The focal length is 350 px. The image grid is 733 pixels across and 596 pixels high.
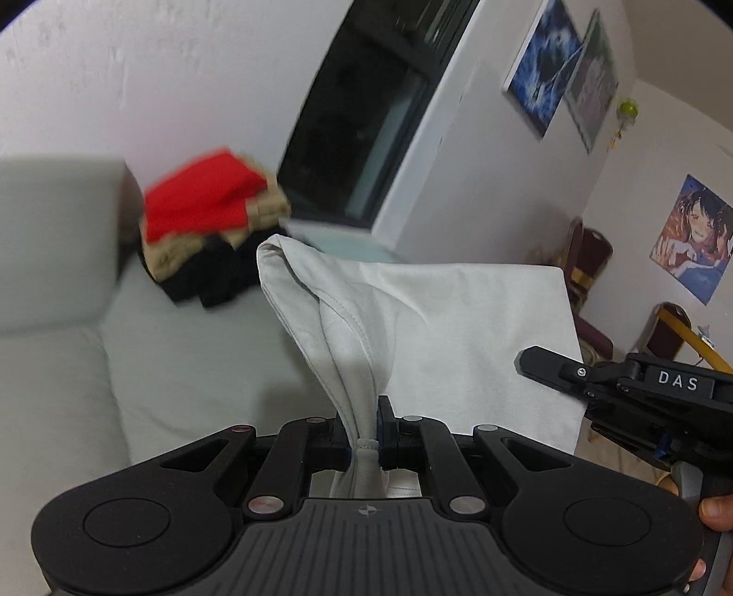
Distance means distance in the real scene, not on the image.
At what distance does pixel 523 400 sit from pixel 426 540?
145 mm

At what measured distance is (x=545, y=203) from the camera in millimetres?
2016

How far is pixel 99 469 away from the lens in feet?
0.776

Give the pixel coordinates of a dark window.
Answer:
[361,126]

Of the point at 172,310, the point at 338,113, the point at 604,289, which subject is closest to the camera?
the point at 172,310

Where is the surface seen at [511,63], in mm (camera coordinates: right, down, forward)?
(574, -960, 1077)

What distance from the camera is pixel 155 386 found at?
0.997 feet

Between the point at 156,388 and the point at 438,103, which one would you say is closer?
the point at 156,388

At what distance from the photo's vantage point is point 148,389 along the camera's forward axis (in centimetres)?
30.0

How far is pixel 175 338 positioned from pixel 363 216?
33.60 inches

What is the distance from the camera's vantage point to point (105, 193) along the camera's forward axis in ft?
1.245

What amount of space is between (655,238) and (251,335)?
3.427m

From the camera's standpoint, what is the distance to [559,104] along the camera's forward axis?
1464 millimetres

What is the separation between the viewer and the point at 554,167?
72.22 inches

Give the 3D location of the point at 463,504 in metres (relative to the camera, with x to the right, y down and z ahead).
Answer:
(0.019, 0.040, 0.058)

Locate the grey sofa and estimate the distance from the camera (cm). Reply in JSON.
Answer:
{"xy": [190, 374], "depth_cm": 32.1}

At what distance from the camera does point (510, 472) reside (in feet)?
0.215

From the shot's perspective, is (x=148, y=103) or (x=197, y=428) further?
(x=148, y=103)

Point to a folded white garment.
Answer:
(459,329)

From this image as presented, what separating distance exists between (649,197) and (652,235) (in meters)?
0.365
